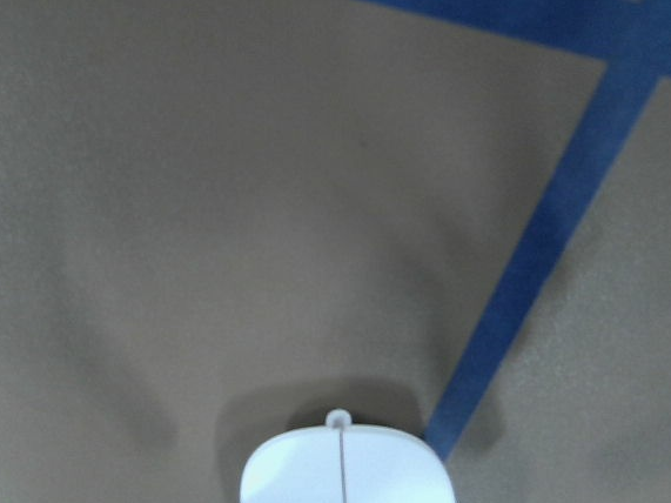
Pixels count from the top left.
Operator: distance from point (x=29, y=360) to point (x=596, y=475)?
A: 84 millimeters B: 154 millimeters C: 46 millimeters
Robot: B
Operator: Which of these is closer to the viewer: point (x=168, y=234) or point (x=380, y=426)?
A: point (x=380, y=426) B: point (x=168, y=234)
Robot: B
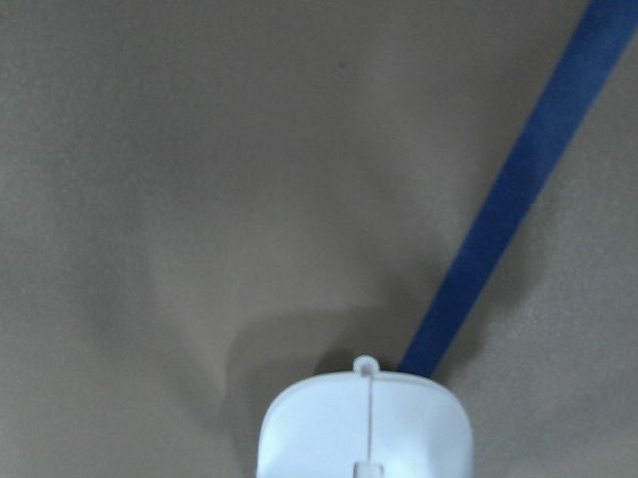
Operator: distance from point (x=29, y=360) to point (x=58, y=319)?
A: 23 millimeters B: 34 millimeters
Robot: A
Operator: Which of these is closer to the viewer: point (x=370, y=273) or point (x=24, y=354)?
A: point (x=24, y=354) B: point (x=370, y=273)
Robot: B
